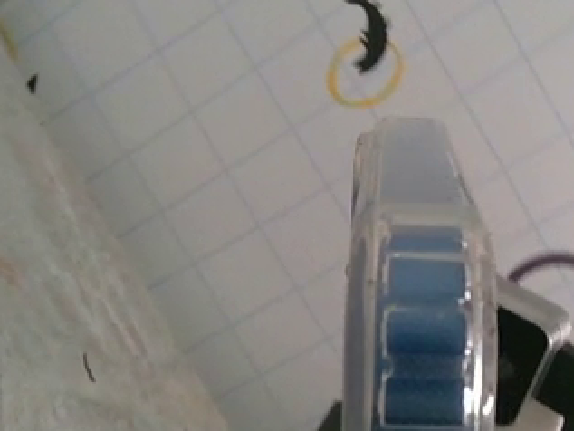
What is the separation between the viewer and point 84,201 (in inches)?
28.78

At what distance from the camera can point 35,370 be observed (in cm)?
54.2

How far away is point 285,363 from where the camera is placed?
783 millimetres

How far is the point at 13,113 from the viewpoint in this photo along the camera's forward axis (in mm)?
709

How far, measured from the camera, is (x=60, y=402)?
1.787 feet

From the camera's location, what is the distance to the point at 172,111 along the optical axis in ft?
2.610

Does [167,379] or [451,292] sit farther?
[167,379]

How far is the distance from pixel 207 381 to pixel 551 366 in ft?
2.056

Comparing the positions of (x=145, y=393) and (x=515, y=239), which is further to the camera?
(x=515, y=239)

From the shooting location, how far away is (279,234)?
0.774m

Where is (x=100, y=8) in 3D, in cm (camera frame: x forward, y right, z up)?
(80.8, -19.4, 21.8)

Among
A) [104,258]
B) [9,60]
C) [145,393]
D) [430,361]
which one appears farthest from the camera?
[9,60]

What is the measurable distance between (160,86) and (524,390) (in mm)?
639

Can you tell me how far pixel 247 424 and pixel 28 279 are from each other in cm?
31.7

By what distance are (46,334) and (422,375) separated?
564mm

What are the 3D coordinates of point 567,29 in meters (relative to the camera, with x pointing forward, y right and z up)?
(0.679, 0.276, 0.183)

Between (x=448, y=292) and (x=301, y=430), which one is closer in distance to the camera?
(x=448, y=292)

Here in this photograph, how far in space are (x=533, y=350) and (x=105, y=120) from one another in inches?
26.38

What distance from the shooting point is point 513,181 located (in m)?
0.705

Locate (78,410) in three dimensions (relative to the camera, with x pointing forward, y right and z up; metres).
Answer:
(0.556, -0.156, -0.149)

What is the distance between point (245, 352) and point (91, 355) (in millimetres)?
224

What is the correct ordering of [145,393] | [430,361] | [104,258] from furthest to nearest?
[104,258], [145,393], [430,361]

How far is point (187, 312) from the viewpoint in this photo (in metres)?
0.808
